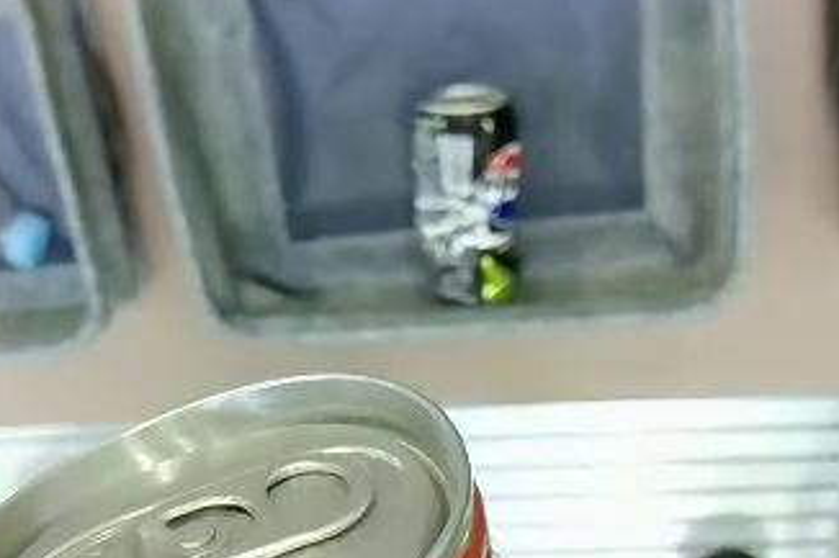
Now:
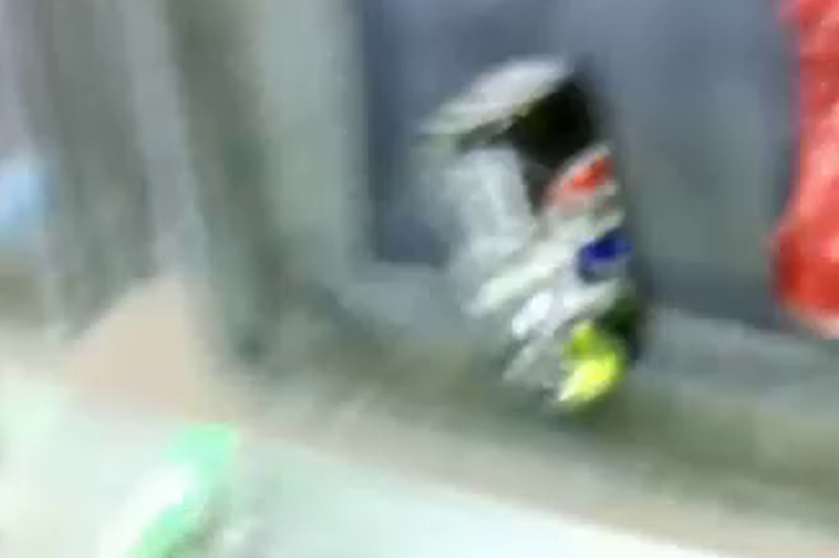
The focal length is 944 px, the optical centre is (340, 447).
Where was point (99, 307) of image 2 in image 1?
[113, 304]
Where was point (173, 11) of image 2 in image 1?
[162, 70]
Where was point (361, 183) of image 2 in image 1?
[283, 180]
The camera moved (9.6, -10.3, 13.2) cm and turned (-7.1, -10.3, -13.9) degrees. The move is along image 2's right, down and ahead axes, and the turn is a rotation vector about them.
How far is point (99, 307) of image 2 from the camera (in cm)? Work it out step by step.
Same point in image 1: (113, 304)
Lens distortion: small
With the camera's turn undone = (113, 304) rotated by (7.1, 10.3, 13.9) degrees = (337, 156)
Disparity in x = 337 - 99 = 238 px
Pixels from centre = 337 - 340 = -3 px
Depth = (focal length * move right - pixels from centre * move ahead) / disparity = (944 * 9.6 - (-3) * 13.2) / 238 = (9062.4 - (-39.6)) / 238 = 9102 / 238 = 38.2 cm
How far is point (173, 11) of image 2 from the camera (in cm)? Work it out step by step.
Same point in image 1: (162, 70)
Lens distortion: too large to triangulate
Depth ~ 27.8 cm
